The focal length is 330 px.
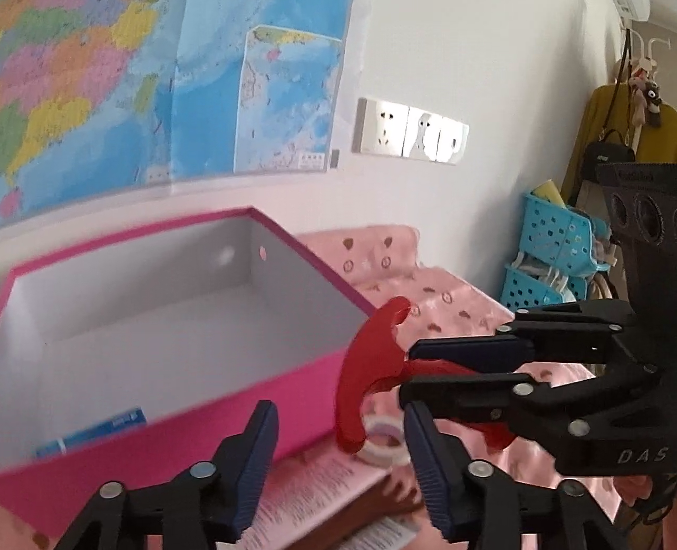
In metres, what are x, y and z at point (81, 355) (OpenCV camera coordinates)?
(-0.275, 0.073, 0.259)

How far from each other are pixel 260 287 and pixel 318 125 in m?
0.22

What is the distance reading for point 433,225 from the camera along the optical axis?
2.032 feet

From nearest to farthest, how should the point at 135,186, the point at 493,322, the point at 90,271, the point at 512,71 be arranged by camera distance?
the point at 90,271 < the point at 135,186 < the point at 493,322 < the point at 512,71

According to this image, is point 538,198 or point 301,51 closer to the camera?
point 301,51

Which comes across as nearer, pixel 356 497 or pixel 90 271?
pixel 356 497

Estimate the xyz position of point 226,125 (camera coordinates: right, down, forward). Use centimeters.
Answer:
(-12.5, -17.5, 32.8)

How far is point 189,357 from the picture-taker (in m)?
0.29

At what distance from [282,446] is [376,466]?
2.79 inches

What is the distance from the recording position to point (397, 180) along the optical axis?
0.51 metres

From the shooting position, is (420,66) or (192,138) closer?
(192,138)

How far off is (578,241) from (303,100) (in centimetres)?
72.0

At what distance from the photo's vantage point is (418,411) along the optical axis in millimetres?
98

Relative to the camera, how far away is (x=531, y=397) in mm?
91

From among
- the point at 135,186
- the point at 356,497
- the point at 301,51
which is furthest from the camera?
the point at 301,51

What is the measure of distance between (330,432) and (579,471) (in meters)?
0.20

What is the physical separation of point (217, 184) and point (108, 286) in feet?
0.56

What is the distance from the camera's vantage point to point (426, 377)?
0.395 ft

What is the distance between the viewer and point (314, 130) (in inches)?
15.57

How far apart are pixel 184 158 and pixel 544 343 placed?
0.37m

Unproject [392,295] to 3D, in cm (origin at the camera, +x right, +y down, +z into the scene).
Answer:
(7.5, 2.8, 45.4)

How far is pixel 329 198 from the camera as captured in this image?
46.0cm

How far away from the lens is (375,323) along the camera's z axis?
15.0cm
